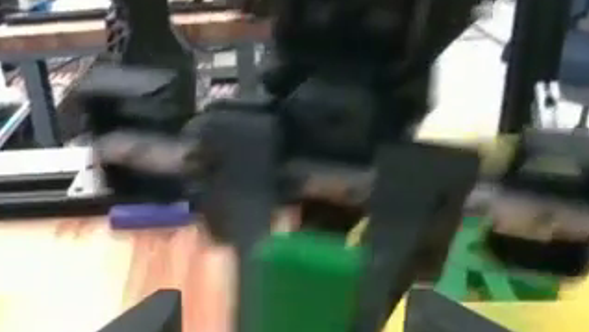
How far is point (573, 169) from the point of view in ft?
0.610

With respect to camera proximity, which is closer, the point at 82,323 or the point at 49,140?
the point at 82,323

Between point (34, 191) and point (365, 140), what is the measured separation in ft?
1.675

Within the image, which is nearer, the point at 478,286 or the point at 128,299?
the point at 478,286

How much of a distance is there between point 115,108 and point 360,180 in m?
0.086

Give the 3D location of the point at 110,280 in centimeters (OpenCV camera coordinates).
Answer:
(-15.4, 9.6, 48.6)

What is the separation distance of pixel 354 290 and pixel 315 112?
0.079 metres

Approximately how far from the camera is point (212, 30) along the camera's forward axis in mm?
1269

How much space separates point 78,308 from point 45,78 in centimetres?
135.0

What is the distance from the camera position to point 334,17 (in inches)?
7.51

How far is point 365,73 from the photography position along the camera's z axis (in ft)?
0.666

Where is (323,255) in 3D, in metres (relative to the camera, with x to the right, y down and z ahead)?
(0.006, 0.020, 0.136)

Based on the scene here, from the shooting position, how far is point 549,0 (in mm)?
540

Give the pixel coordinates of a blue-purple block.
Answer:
[150, 214]

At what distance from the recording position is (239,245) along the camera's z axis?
0.175 m

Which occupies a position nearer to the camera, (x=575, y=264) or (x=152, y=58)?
(x=575, y=264)

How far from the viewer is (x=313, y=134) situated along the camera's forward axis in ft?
0.666

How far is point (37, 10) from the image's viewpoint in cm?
181.2
